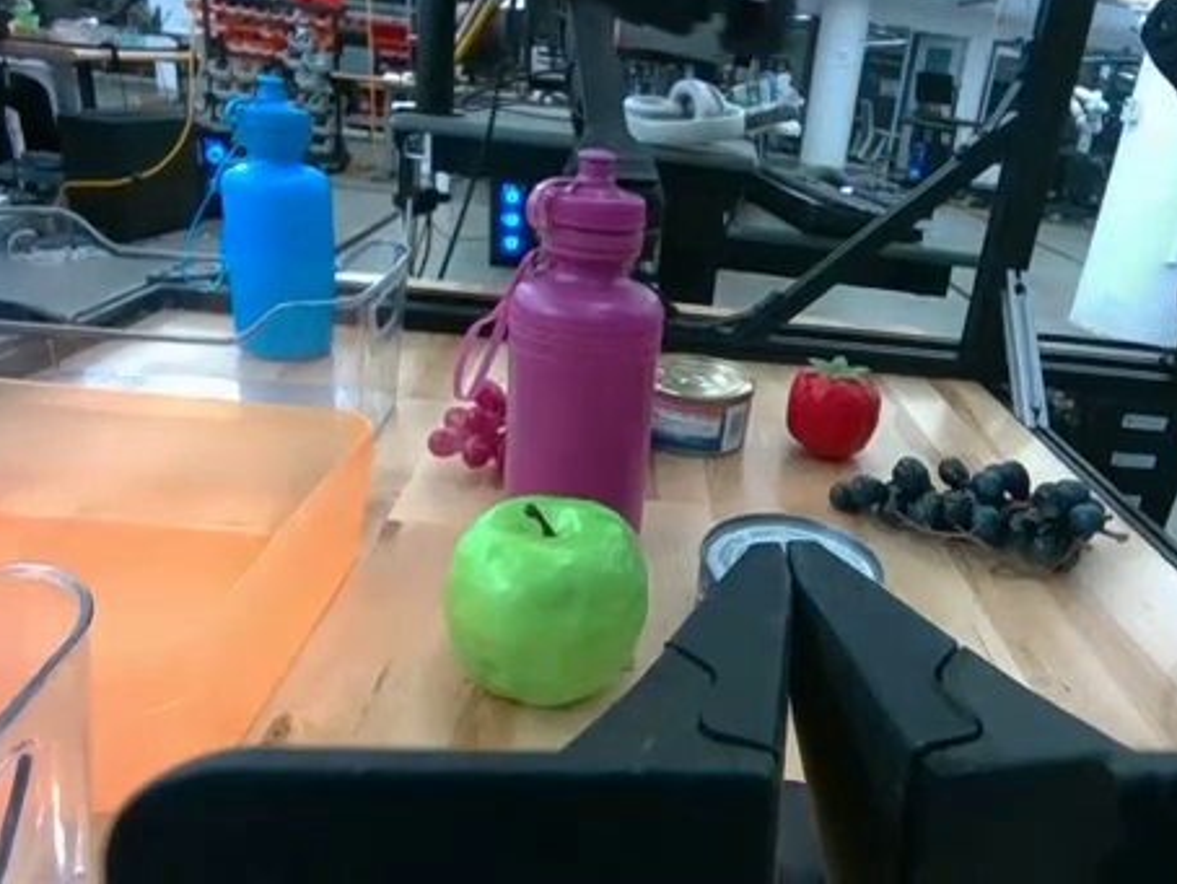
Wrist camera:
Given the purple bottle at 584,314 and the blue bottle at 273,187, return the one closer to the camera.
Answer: purple bottle
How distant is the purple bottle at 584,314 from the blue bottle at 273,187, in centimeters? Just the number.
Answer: 25
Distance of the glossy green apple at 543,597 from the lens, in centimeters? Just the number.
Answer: 30
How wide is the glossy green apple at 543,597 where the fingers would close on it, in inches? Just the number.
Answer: 3
